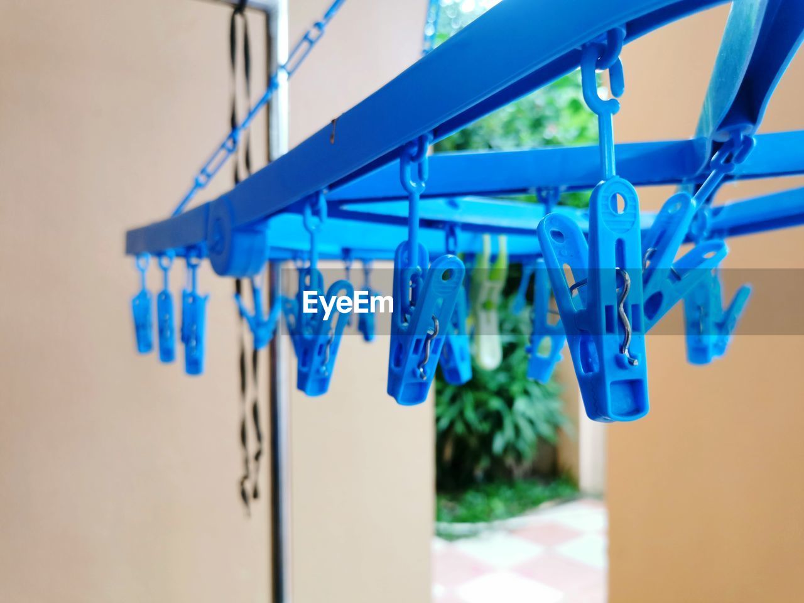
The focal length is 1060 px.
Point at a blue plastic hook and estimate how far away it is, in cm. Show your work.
Pixel: (419, 293)
Opposite edges: (416, 402), (421, 137)
Span in pixels = sqrt((421 - 416)^2 + (402 - 137)^2) = 265 px
True span ≈ 11.7 cm
Depth = focal length * true span / span in pixels = 1060 * 11.7 / 265 = 46.8 cm
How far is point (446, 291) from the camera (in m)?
0.455
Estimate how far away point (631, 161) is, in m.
0.543
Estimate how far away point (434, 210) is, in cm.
64.1
